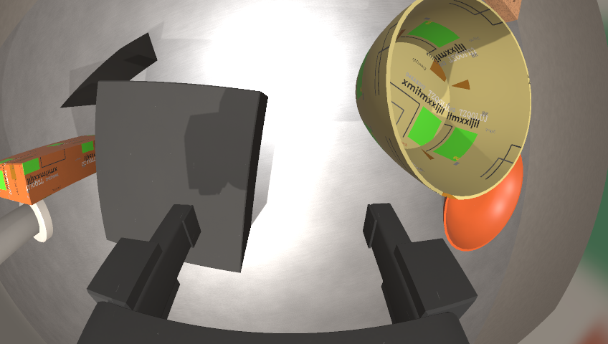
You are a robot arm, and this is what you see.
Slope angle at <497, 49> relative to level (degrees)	86
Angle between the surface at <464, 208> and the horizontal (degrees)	0
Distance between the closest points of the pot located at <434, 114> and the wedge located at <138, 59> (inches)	7
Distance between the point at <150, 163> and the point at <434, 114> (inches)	10
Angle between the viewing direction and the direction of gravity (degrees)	17
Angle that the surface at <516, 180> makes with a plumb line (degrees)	33
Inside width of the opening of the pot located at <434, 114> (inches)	5
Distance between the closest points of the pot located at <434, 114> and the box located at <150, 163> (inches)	3
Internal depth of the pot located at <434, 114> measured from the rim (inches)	4
